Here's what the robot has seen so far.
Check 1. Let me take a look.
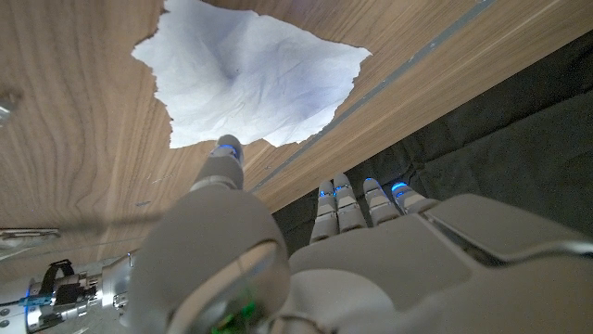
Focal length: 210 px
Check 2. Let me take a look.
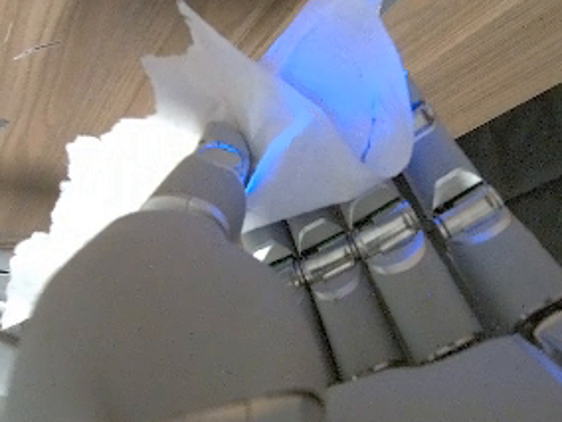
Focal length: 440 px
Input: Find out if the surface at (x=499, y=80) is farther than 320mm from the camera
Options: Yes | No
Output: Yes
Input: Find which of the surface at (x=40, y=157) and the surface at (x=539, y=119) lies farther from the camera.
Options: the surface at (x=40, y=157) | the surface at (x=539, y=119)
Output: the surface at (x=539, y=119)
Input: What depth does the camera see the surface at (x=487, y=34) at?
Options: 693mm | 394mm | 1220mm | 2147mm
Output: 394mm
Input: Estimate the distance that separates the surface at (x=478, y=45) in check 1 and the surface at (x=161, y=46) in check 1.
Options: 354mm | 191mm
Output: 354mm
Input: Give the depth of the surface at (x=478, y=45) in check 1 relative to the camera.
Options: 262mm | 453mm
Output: 262mm
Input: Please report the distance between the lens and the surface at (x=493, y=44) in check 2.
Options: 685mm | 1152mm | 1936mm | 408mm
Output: 408mm
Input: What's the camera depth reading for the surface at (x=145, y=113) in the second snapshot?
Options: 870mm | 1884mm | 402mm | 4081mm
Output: 402mm
